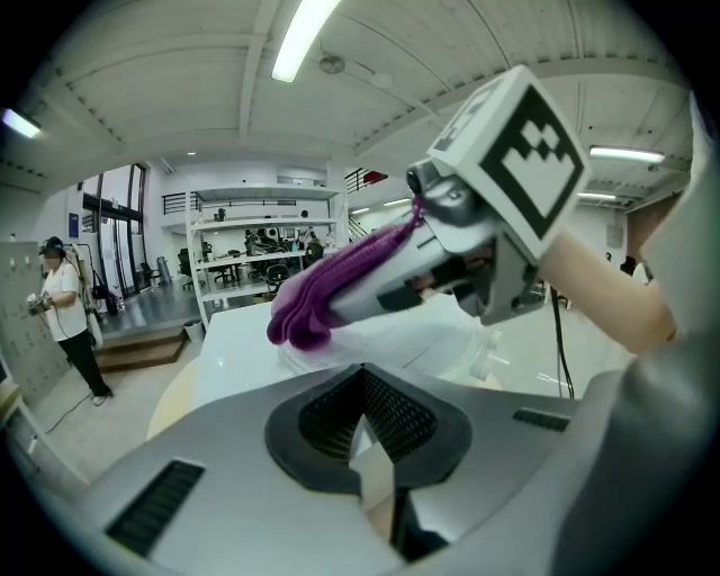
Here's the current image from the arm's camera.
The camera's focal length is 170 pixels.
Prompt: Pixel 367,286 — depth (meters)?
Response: Around 0.126 m.

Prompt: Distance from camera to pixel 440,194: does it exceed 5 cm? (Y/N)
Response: Y

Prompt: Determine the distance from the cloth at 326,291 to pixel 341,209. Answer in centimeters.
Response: The distance is about 259.0 cm.

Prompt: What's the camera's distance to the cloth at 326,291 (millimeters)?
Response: That's 141 mm.

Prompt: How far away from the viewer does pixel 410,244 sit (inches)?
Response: 4.7 in or so.

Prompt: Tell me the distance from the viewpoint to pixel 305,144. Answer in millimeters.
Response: Approximately 2190 mm.

